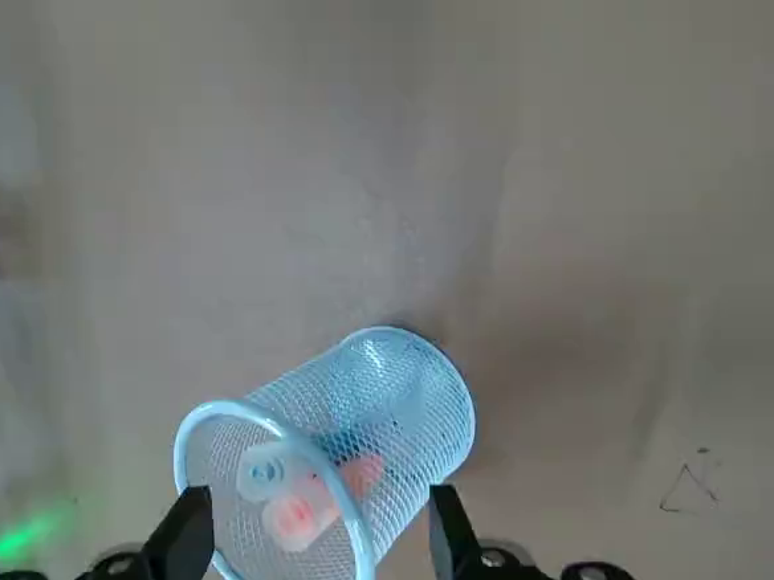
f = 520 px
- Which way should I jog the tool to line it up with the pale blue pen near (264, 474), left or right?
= left
